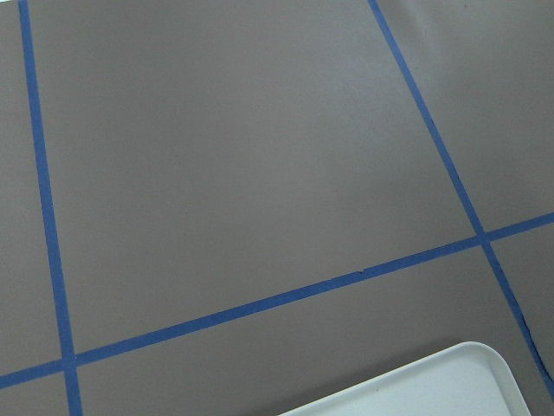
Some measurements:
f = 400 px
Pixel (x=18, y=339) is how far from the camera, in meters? Around 0.337 meters.
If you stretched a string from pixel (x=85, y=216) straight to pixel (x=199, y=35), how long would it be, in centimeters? They're about 23.5 centimeters apart.
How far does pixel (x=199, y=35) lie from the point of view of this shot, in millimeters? The depth is 454 millimeters.
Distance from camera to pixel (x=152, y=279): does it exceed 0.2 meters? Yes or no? Yes.
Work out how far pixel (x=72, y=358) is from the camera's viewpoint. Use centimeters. Its depth is about 33.6 centimeters.
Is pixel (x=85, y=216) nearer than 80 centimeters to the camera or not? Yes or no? Yes.
